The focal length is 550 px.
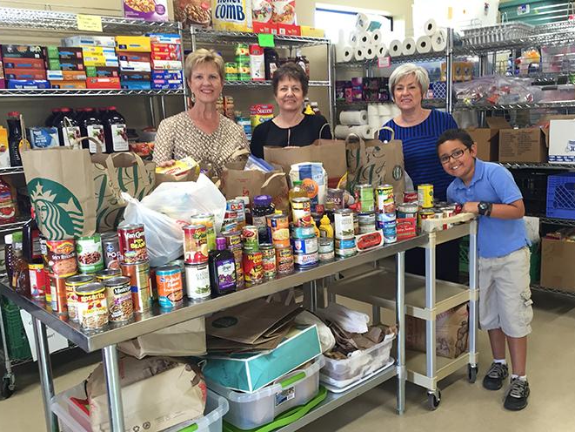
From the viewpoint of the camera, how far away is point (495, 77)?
413cm

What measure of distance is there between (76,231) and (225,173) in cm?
66

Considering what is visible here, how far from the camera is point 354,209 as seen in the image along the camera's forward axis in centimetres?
222

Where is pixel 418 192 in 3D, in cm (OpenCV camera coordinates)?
(59, -10, 248)

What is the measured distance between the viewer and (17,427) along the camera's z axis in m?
2.64

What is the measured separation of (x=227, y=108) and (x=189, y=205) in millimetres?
2376

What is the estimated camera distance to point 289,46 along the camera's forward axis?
4.80 m

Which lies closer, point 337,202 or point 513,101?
point 337,202

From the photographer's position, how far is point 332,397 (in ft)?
7.29

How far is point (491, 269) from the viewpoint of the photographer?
2.59m

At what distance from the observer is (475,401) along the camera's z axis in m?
2.61

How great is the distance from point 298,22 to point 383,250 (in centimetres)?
343

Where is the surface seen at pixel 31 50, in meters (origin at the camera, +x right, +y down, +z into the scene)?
(-1.40, -0.91, 3.04)

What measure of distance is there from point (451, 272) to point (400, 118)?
0.88 meters

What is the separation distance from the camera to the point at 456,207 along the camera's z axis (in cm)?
249

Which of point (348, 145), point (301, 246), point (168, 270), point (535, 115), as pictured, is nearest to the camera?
point (168, 270)

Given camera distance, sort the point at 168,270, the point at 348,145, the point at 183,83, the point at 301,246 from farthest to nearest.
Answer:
1. the point at 183,83
2. the point at 348,145
3. the point at 301,246
4. the point at 168,270

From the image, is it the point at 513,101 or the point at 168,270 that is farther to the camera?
the point at 513,101

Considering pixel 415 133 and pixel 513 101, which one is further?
pixel 513 101

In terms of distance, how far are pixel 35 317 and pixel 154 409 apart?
0.47 metres

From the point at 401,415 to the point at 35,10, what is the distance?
287 cm

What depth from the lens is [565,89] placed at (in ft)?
12.7

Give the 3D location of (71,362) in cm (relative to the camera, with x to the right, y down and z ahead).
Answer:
(-129, 88, 330)
